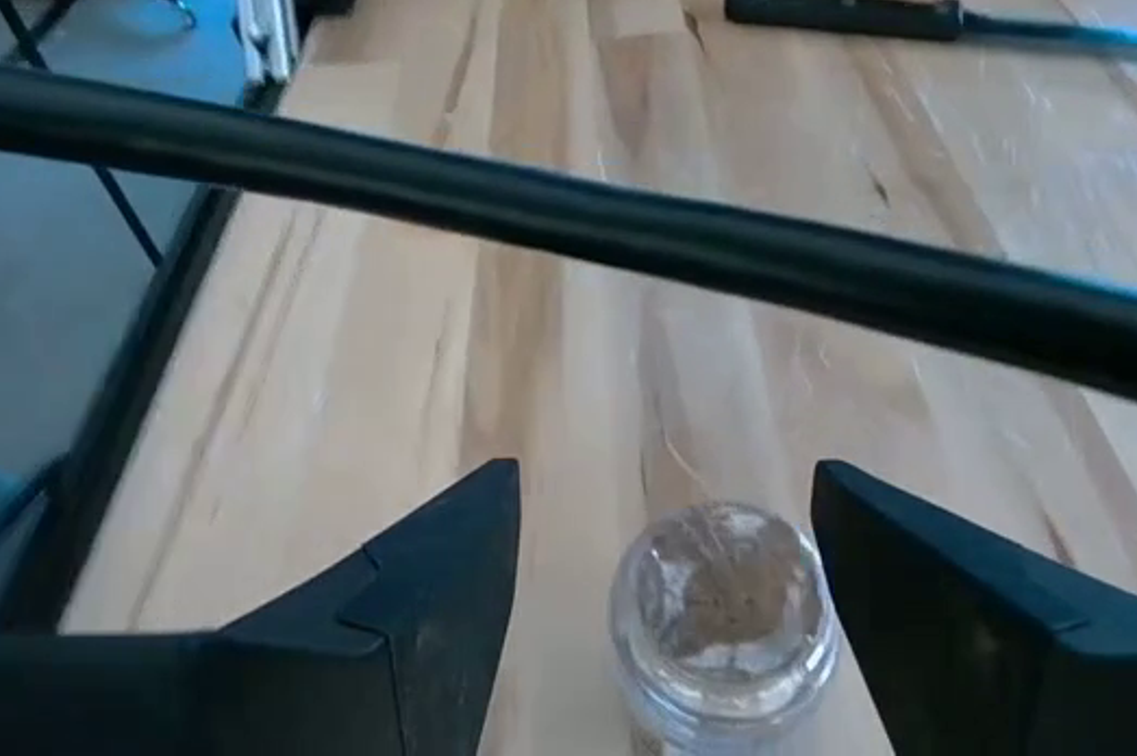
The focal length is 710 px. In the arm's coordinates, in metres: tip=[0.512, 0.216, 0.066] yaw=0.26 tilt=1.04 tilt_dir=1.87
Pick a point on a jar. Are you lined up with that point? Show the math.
Jar: at (727, 607)
Going straight down, the gripper lands at: (672, 525)
Offset right in the picture ≈ 0.008 m
Offset up in the picture ≈ -0.013 m
Picture right, in the arm's axes = (cos(yaw), sin(yaw)) = (cos(0.26), sin(0.26)) = (0.966, 0.257)
Picture up, in the arm's axes = (-sin(yaw), cos(yaw)) = (-0.257, 0.966)
Move = offset right * picture right + offset up * picture up = 0.008 * (0.966, 0.257) + (-0.013) * (-0.257, 0.966) = (0.011, -0.011) m
New position = tip + move = (0.512, 0.216) + (0.011, -0.011) = (0.523, 0.205) m
Length of the move = sqrt(0.011^2 + (-0.011)^2) = 0.016 m
Lined up (within 0.02 m)? 0.016 < 0.02, so yes
